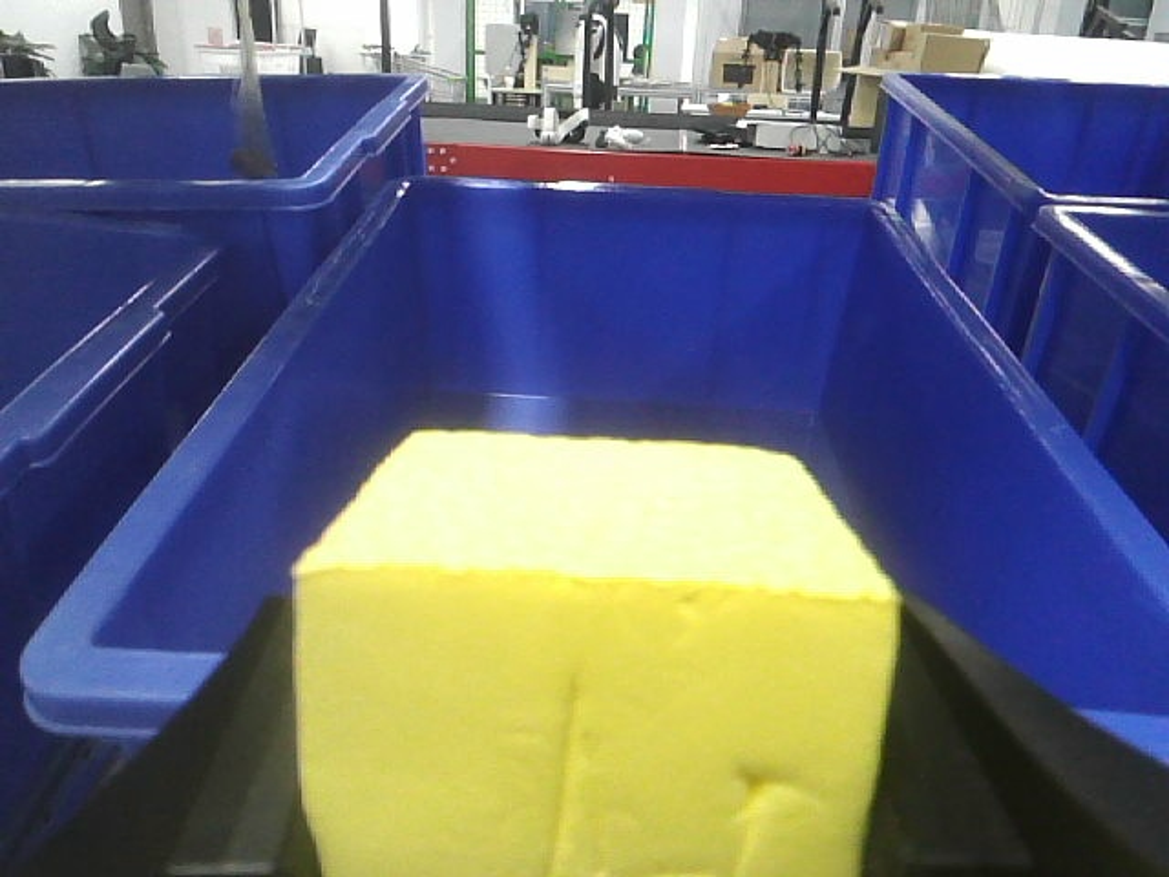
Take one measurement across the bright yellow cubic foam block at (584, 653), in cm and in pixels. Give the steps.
Real span ≈ 5.2 cm
Edges: (293, 653), (895, 653)
Span in the image = 895 - 293 = 602 px
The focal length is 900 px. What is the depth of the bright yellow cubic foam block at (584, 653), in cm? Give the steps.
Distance from the camera = focal length × real span / span in the image = 900 × 5.2 / 602 = 7.8 cm
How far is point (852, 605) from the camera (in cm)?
7.7
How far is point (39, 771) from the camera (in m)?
0.401
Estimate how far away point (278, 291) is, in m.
0.563
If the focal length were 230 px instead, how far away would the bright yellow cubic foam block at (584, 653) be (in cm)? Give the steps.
Distance from the camera = focal length × real span / span in the image = 230 × 5.2 / 602 = 2.0 cm
